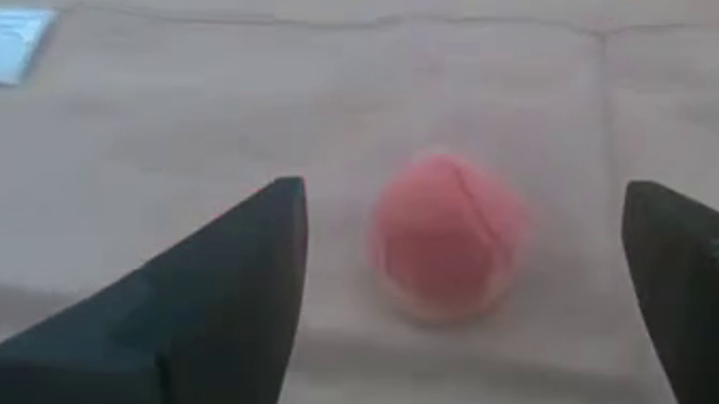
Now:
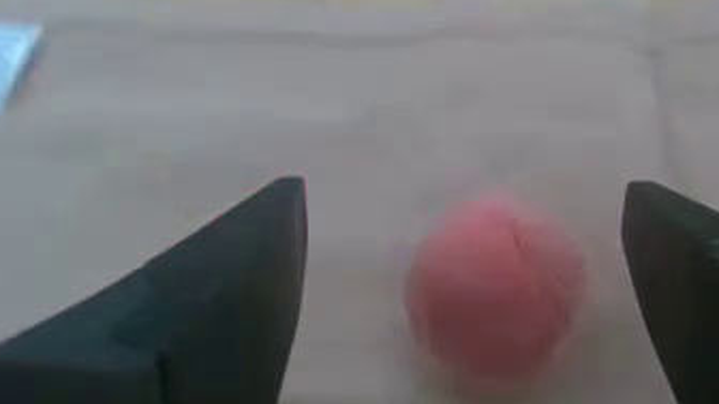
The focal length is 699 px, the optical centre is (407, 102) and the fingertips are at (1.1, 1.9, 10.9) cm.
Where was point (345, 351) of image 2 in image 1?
[318, 286]
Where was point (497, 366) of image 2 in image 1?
[449, 294]
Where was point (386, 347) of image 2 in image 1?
[352, 280]
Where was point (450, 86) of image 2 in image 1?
[418, 64]
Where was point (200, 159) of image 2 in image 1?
[194, 128]
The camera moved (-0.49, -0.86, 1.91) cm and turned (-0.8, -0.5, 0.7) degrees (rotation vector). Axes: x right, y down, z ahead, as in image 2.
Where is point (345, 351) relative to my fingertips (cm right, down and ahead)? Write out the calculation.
In image 1: (318, 286)
Lens distortion: small
With the camera's turn undone = (318, 286) rotated by (0.8, 0.5, -0.7) degrees = (327, 276)
Parallax in y = 276 - 351 = -75 px
Pixels from centre = 276 - 102 = 174 px
Depth = (focal length × move down - pixels from centre × move ahead) / parallax = (699 × (-0.86) - 174 × 1.91) / (-75) = (-601.14 - 332.34) / (-75) = -933.48 / (-75) = 12.4 cm
Right of the camera = (x - centre x) × depth / focal length = (345 - 407) × 12.4 / 699 = -1.1 cm
Down from the camera = (y - centre y) × depth / focal length = (351 - 102) × 12.4 / 699 = 4.4 cm
From the fingertips = (right, down, depth) - fingertips = (-1.1, 4.4, 12.4) - (1.1, 1.9, 10.9) = (-2.2, 2.5, 1.5) cm
Would the fingertips close on that exact spot? no
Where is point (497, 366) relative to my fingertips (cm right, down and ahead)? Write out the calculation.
In image 1: (449, 294)
Lens distortion: small
With the camera's turn undone = (449, 294) rotated by (0.8, 0.5, -0.7) degrees = (457, 283)
Parallax in y = 283 - 366 = -83 px
Pixels from centre = 283 - 102 = 181 px
Depth = (focal length × move down - pixels from centre × move ahead) / parallax = (699 × (-0.86) - 181 × 1.91) / (-83) = (-601.14 - 345.71) / (-83) = -946.85 / (-83) = 11.4 cm
Right of the camera = (x - centre x) × depth / focal length = (497 - 407) × 11.4 / 699 = 1.5 cm
Down from the camera = (y - centre y) × depth / focal length = (366 - 102) × 11.4 / 699 = 4.3 cm
From the fingertips = (right, down, depth) - fingertips = (1.5, 4.3, 11.4) - (1.1, 1.9, 10.9) = (0.4, 2.4, 0.5) cm
Would the fingertips close on that exact spot? no
